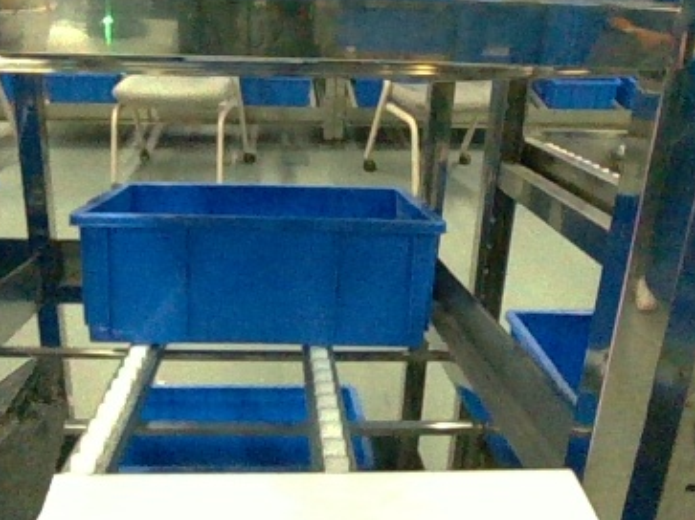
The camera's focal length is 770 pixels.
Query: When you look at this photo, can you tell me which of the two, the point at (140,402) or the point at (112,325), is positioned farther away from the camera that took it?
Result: the point at (112,325)
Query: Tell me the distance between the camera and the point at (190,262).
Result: 97.1cm
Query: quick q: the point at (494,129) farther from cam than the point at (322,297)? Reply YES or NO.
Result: YES
